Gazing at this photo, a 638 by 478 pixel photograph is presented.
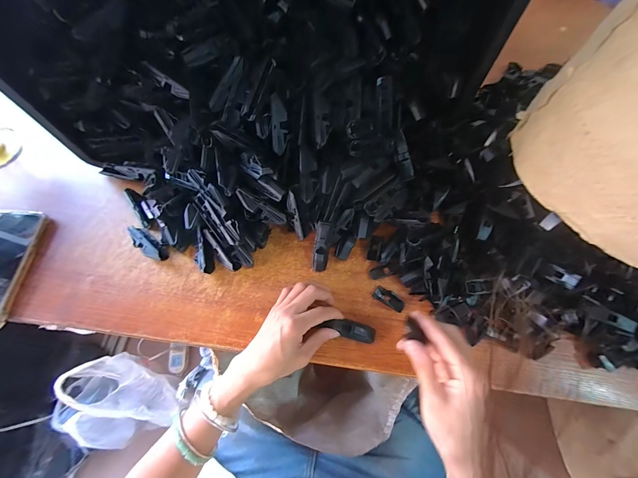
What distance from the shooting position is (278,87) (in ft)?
1.117

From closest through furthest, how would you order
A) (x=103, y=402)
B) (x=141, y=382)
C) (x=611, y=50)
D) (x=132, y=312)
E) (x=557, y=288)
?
(x=611, y=50)
(x=557, y=288)
(x=132, y=312)
(x=103, y=402)
(x=141, y=382)

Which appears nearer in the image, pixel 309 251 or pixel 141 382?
pixel 309 251

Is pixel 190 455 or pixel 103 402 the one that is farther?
pixel 103 402

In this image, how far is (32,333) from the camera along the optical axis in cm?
74.8

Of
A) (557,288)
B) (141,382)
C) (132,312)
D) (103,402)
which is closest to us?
(557,288)

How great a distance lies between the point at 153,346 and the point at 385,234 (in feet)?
2.648

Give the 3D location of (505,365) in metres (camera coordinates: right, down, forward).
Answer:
(0.228, 0.154, 0.330)

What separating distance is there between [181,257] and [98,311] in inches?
4.81

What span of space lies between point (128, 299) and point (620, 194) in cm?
55.9

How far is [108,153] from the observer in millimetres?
438

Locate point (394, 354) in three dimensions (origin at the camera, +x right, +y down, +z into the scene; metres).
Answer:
(0.094, 0.143, 0.335)

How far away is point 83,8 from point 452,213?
0.530m

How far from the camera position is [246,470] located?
1.207ft

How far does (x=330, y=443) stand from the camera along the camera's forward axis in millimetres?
382

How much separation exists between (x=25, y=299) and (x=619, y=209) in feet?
2.282

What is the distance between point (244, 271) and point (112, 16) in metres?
0.337

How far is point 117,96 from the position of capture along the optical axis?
1.224 feet

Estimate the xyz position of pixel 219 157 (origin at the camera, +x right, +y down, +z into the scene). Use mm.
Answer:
(-122, -99, 330)

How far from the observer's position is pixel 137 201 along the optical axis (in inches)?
16.23

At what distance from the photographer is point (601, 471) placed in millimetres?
539

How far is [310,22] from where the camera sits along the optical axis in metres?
0.346
